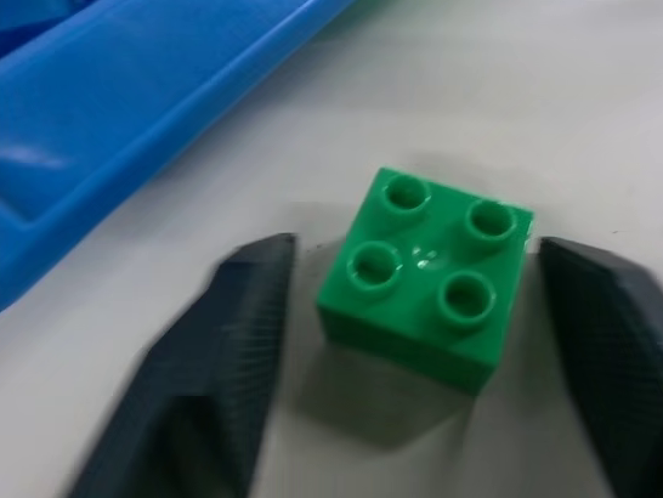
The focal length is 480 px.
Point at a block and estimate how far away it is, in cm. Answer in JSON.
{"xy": [428, 276], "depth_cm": 8.3}
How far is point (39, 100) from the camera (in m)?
0.076
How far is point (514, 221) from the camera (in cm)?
8.5
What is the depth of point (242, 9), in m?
0.094
